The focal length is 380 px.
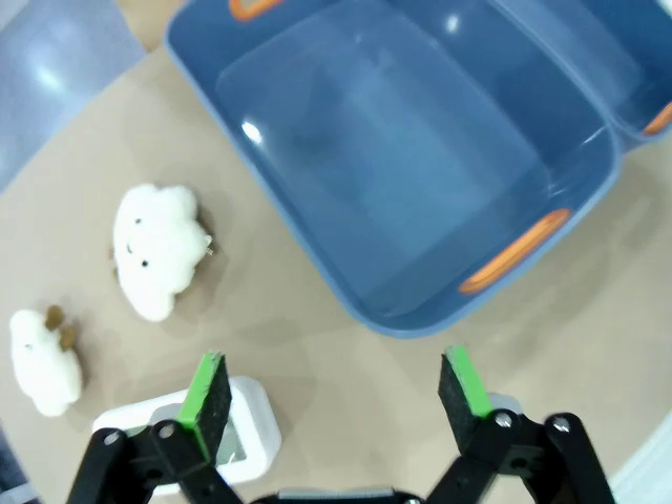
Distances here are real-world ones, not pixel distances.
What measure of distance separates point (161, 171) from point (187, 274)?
0.10 metres

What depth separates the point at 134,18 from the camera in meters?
0.33

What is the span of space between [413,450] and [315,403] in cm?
8.3

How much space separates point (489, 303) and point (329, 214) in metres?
0.14

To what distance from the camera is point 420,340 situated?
27.1 centimetres

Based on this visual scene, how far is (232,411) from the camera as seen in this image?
0.741 feet

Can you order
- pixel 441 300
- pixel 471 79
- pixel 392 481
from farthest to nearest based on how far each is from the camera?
pixel 471 79
pixel 392 481
pixel 441 300

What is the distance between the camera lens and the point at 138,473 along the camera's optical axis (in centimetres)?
9.0

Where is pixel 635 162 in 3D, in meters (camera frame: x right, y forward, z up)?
(0.287, 0.275, 0.091)

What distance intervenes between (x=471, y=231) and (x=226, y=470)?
24.5 cm

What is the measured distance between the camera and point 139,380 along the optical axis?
0.28 metres

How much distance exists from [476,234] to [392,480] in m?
0.20

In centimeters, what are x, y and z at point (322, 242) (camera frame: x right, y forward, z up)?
(-0.9, 28.1, 1.2)

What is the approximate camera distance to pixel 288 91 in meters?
0.30

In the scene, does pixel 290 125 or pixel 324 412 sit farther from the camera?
pixel 290 125

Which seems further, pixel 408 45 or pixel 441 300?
pixel 408 45

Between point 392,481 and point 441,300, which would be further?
point 392,481

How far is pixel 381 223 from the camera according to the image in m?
0.28

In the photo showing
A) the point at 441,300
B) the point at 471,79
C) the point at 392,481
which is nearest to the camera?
the point at 441,300

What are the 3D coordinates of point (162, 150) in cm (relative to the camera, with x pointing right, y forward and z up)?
(-15.5, 30.7, 9.5)

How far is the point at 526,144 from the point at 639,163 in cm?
13.4

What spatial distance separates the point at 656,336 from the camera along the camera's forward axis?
25.3 centimetres

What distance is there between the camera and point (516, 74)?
0.788ft
